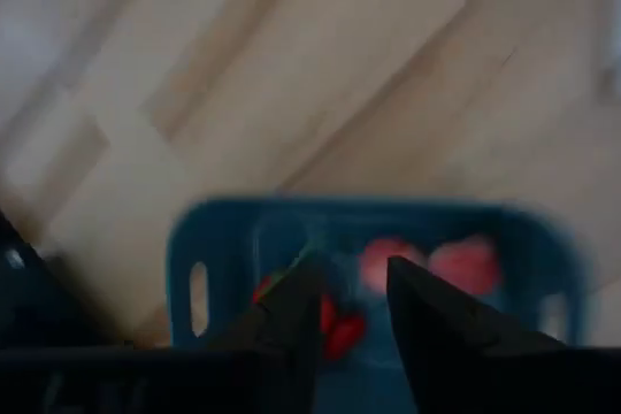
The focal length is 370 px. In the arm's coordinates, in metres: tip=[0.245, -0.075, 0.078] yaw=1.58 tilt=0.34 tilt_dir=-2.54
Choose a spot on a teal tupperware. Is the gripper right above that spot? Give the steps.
Teal tupperware: pixel (368, 282)
Spot straight below the gripper: (371, 236)
Offset right in the image ≈ -0.001 m
Offset up in the image ≈ -0.020 m
Image right, in the arm's axes = (cos(yaw), sin(yaw)) = (cos(1.58), sin(1.58)) = (-0.009, 1.000)
Image up, in the arm's axes = (-sin(yaw), cos(yaw)) = (-1.000, -0.009)
Move = offset right × image right + offset up × image up = -0.001 × (-0.009, 1.000) + (-0.020) × (-1.000, -0.009) = (0.020, -0.001) m
New position = tip + move = (0.245, -0.075) + (0.020, -0.001) = (0.265, -0.076) m
Distance to move = √(0.020² + (-0.001)²) = 0.02002 m
Lined up (within 0.02 m)? 0.02002 ≥ 0.02, so no
